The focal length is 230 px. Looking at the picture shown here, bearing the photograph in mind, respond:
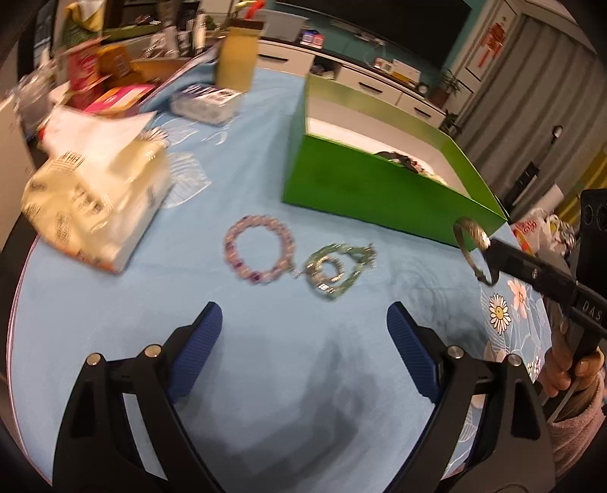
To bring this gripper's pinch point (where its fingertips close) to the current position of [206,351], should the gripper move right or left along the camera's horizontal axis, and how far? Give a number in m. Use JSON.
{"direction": "left", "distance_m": 0.044}

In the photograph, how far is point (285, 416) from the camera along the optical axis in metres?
0.110

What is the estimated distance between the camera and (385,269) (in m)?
0.199

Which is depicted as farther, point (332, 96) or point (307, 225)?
point (332, 96)

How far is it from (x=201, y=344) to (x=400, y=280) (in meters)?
0.173

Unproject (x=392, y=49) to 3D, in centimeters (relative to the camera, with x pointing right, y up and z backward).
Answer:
(82.2, 176.4, -149.3)

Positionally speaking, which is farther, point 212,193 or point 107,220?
point 212,193

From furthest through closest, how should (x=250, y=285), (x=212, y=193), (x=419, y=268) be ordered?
1. (x=419, y=268)
2. (x=212, y=193)
3. (x=250, y=285)

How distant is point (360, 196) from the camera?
199mm

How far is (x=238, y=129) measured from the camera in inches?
10.11

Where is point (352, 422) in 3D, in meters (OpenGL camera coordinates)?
(0.032, -0.119, -0.116)

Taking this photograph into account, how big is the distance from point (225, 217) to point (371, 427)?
0.192m

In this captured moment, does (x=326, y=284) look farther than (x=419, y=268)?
No

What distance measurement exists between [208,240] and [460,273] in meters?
0.273

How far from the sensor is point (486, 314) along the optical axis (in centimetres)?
20.9

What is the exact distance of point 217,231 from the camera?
0.556ft

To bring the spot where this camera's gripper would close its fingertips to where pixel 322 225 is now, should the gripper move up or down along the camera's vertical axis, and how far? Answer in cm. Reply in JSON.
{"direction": "up", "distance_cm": 4.8}

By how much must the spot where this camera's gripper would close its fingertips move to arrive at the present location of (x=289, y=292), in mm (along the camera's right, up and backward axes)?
(-9, -2, -29)

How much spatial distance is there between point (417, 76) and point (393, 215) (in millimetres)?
2407

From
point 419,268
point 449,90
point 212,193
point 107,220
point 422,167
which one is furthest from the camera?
point 449,90

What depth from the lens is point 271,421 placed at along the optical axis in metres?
0.105

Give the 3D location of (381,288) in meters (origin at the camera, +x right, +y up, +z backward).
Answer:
(0.066, -0.040, -0.186)

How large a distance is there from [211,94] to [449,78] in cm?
263.1

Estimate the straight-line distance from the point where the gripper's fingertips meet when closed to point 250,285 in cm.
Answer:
4.3

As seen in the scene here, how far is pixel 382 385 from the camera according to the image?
0.447 feet

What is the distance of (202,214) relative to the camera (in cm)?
17.3

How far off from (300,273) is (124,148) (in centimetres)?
15.4
